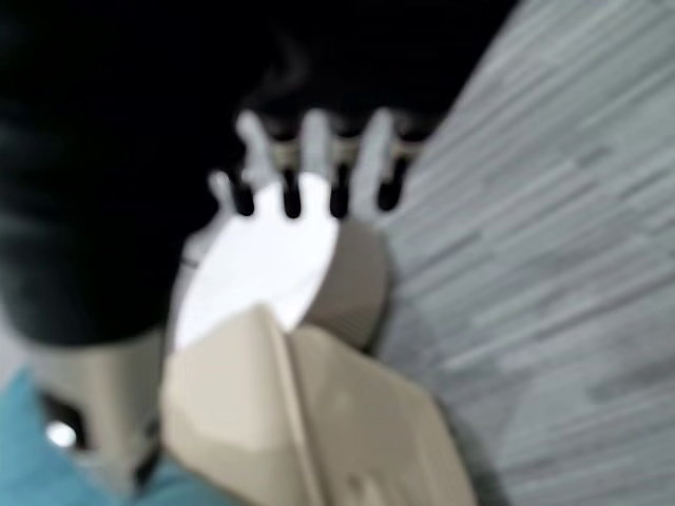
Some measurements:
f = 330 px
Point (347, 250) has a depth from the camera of 55.5 cm.
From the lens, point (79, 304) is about 5.8 cm away.
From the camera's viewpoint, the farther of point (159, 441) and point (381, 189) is point (381, 189).
